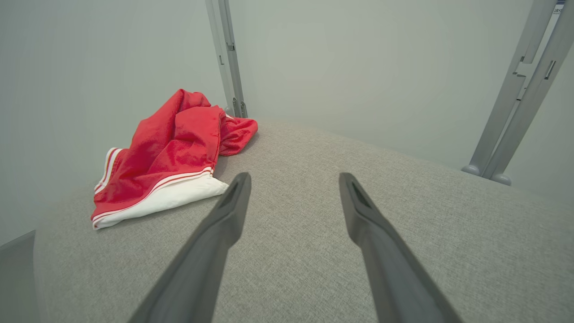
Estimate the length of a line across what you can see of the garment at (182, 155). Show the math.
Real size ~ 23.5 cm
Edges: (105, 227), (227, 115)
Size in pixels = sqrt((227 - 105)**2 + (227 - 115)**2) = 166 px
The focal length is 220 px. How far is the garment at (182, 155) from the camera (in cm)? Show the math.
Distance = focal length * real size / size in pixels = 220 * 23.5 / 166 = 31.1 cm
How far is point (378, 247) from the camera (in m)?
0.07
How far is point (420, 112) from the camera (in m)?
0.59
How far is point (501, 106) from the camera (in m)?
0.47
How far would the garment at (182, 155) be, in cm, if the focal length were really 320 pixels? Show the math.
Distance = focal length * real size / size in pixels = 320 * 23.5 / 166 = 45.3 cm
